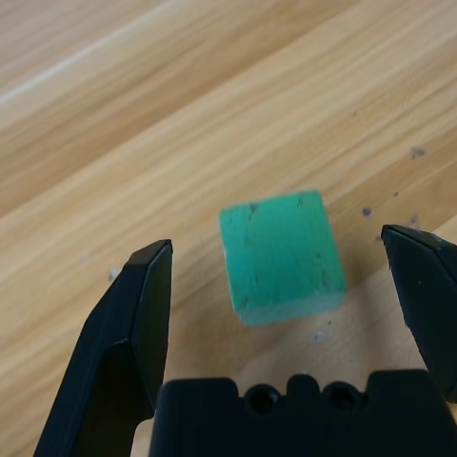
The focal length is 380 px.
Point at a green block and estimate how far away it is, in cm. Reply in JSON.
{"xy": [281, 254], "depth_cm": 13.1}
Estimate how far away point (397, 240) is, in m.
0.11
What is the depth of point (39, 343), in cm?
17.4
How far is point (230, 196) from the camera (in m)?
0.19
